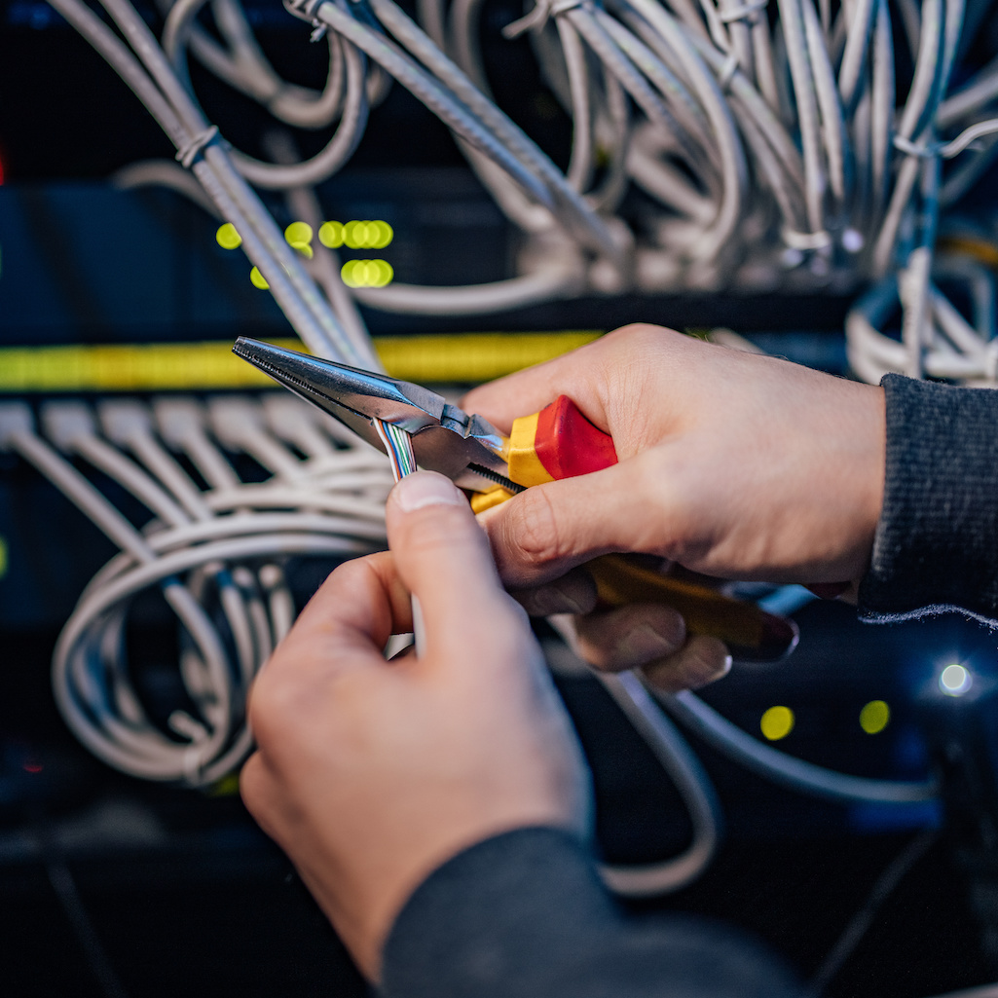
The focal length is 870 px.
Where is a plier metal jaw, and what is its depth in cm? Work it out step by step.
Position in the image: (394, 406)
Edges: (237, 341), (522, 486)
Size in pixels = √((522 - 237)² + (486 - 341)²) = 320 px
Real size ≈ 9.0 cm
Distance from the camera = focal length × real size / size in pixels = 870 × 9.0 / 320 = 24.5 cm
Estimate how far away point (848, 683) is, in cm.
32.5
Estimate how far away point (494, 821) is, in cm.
18.0
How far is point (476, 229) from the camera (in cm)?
32.6
